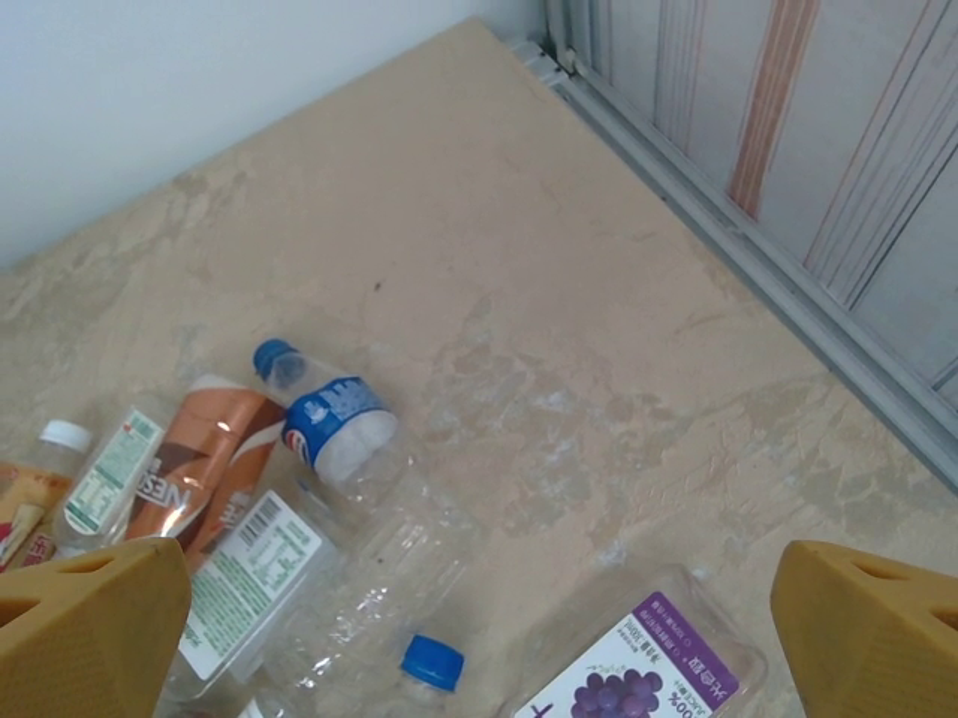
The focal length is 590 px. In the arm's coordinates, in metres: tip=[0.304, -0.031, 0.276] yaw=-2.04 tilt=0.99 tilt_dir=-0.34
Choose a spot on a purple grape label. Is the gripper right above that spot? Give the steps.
Purple grape label: at (659, 681)
Spot straight below the gripper: (579, 648)
Gap right in the image ≈ 0.035 m
Gap up in the image ≈ -0.015 m
Image right, in the arm's axes = (cos(yaw), sin(yaw)) = (cos(-2.04), sin(-2.04)) = (-0.452, -0.892)
Image up, in the arm's axes = (-sin(yaw), cos(yaw)) = (0.892, -0.452)
Move = gap right · image right + gap up · image up = 0.035 · (-0.452, -0.892) + (-0.015) · (0.892, -0.452) = (-0.029, -0.024) m
Goal = tip + move = (0.304, -0.031) + (-0.029, -0.024) = (0.275, -0.055) m
Distance to move = √((-0.029)² + (-0.024)²) = 0.038 m
Lined up (within 0.02 m)? 0.038 ≥ 0.02, so no
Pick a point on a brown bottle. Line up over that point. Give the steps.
Brown bottle: at (202, 458)
Spot straight below the gripper: (579, 648)
Gap right in the image ≈ -0.191 m
Gap up in the image ≈ 0.091 m
Image right, in the arm's axes = (cos(yaw), sin(yaw)) = (cos(-2.04), sin(-2.04)) = (-0.452, -0.892)
Image up, in the arm's axes = (-sin(yaw), cos(yaw)) = (0.892, -0.452)
Move = gap right · image right + gap up · image up = -0.191 · (-0.452, -0.892) + 0.091 · (0.892, -0.452) = (0.168, 0.129) m
Goal = tip + move = (0.304, -0.031) + (0.168, 0.129) = (0.472, 0.098) m
Distance to move = √(0.168² + 0.129²) = 0.212 m
Lined up before moving (within 0.02 m)? 0.212 ≥ 0.02, so no
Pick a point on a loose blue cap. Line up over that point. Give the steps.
Loose blue cap: at (431, 658)
Spot straight below the gripper: (579, 648)
Gap right in the image ≈ -0.074 m
Gap up in the image ≈ -0.005 m
Image right, in the arm's axes = (cos(yaw), sin(yaw)) = (cos(-2.04), sin(-2.04)) = (-0.452, -0.892)
Image up, in the arm's axes = (-sin(yaw), cos(yaw)) = (0.892, -0.452)
Move = gap right · image right + gap up · image up = -0.074 · (-0.452, -0.892) + (-0.005) · (0.892, -0.452) = (0.029, 0.068) m
Goal = tip + move = (0.304, -0.031) + (0.029, 0.068) = (0.333, 0.037) m
Distance to move = √(0.029² + 0.068²) = 0.074 m
Lined up before moving (within 0.02 m)? 0.074 ≥ 0.02, so no
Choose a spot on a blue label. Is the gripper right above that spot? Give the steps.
Blue label: at (337, 427)
Spot straight below the gripper: (579, 648)
Gap right in the image ≈ -0.134 m
Gap up in the image ≈ 0.121 m
Image right, in the arm's axes = (cos(yaw), sin(yaw)) = (cos(-2.04), sin(-2.04)) = (-0.452, -0.892)
Image up, in the arm's axes = (-sin(yaw), cos(yaw)) = (0.892, -0.452)
Move = gap right · image right + gap up · image up = -0.134 · (-0.452, -0.892) + 0.121 · (0.892, -0.452) = (0.169, 0.065) m
Goal = tip + move = (0.304, -0.031) + (0.169, 0.065) = (0.473, 0.034) m
Distance to move = √(0.169² + 0.065²) = 0.181 m
Lined up (within 0.02 m)? 0.181 ≥ 0.02, so no
